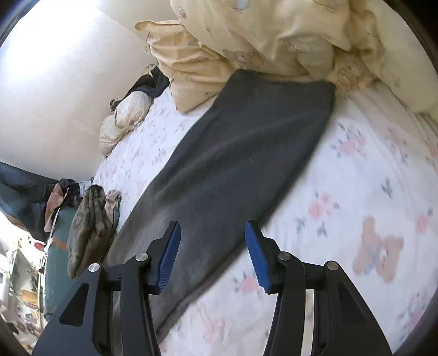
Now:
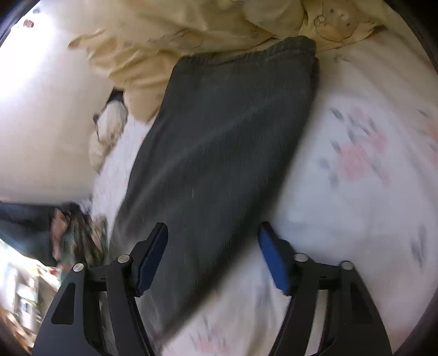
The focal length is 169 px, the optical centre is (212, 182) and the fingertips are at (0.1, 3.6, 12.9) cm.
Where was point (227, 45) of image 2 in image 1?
[277, 71]
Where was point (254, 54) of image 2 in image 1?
[296, 84]
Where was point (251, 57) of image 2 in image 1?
[294, 85]
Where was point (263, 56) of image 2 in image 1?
[303, 87]
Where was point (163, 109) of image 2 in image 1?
[216, 105]
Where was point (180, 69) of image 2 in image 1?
[237, 78]
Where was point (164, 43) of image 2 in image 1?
[235, 56]
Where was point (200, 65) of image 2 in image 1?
[253, 80]
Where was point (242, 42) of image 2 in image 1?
[287, 72]
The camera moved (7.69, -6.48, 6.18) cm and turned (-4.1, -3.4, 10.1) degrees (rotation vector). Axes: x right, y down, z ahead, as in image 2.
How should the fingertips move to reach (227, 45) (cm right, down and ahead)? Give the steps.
Same point in image 1: (277, 71)
Lens distortion: too large to triangulate
Depth ≈ 16.6 cm
Right of the camera ≈ 2.0 cm
Down from the camera ≈ -17.7 cm
From the fingertips = (right, down, depth) − fingertips = (2.0, -17.7, 16.6) − (0.1, 3.6, 12.9) = (1.9, -21.3, 3.7) cm
Between the fingers? no
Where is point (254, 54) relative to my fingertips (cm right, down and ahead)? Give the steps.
Same point in image 1: (296, 84)
Lens distortion: too large to triangulate
Depth ≈ 14.9 cm
Right of the camera ≈ 4.8 cm
Down from the camera ≈ -14.6 cm
From the fingertips = (right, down, depth) − fingertips = (4.8, -14.6, 14.9) − (0.1, 3.6, 12.9) = (4.7, -18.2, 2.0) cm
Between the fingers? no
